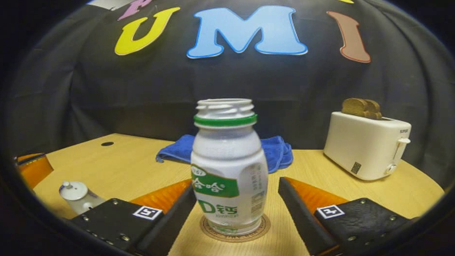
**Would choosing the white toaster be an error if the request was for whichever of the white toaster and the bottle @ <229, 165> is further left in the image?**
Yes.

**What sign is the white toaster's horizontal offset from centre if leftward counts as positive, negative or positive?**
Negative.

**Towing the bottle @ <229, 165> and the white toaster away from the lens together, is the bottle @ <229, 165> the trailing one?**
Yes.

